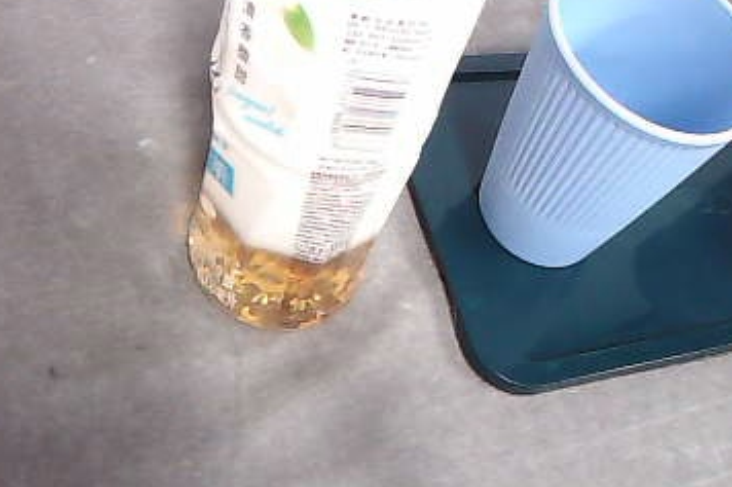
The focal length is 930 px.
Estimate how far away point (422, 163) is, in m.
0.39
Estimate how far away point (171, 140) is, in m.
0.36
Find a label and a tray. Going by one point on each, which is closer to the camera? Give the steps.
Label: pixel (330, 70), depth ≈ 22.0 cm
Tray: pixel (722, 268), depth ≈ 41.4 cm
Depths: 22.0 < 41.4
Answer: label
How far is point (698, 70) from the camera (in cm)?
34.7
